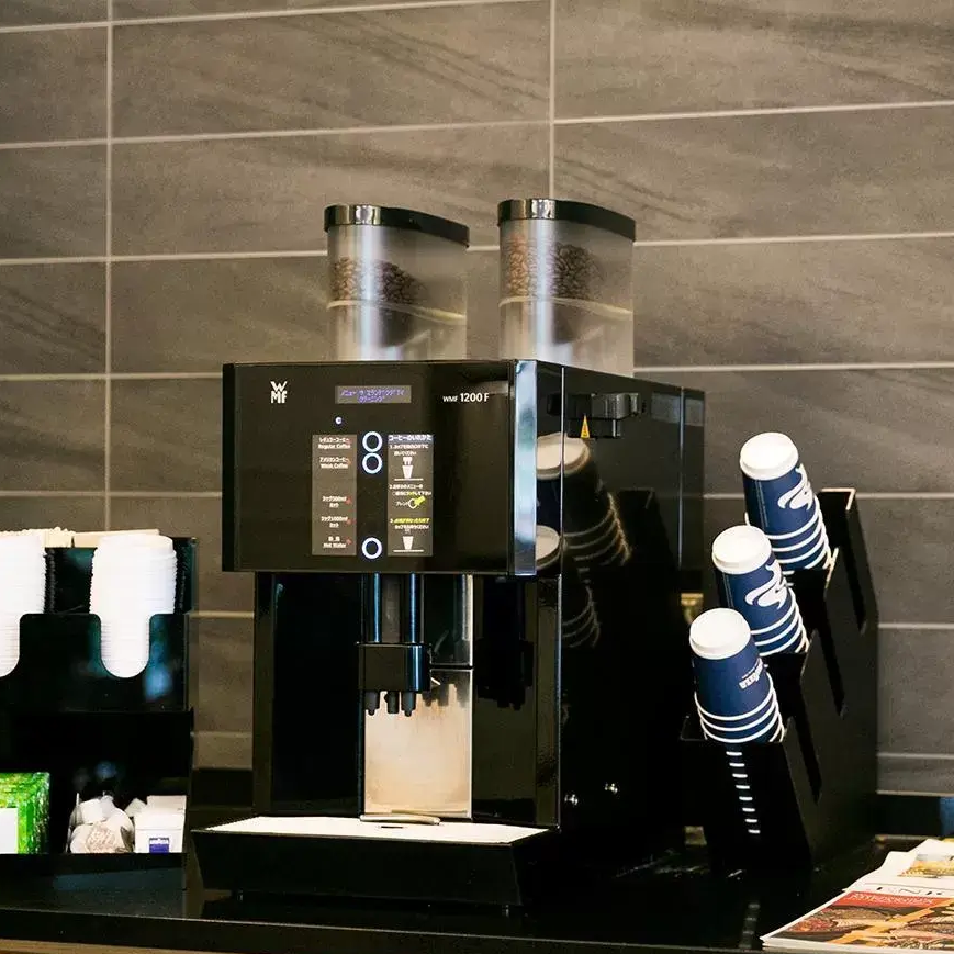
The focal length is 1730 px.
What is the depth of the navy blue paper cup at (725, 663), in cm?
168.4
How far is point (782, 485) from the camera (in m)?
1.794
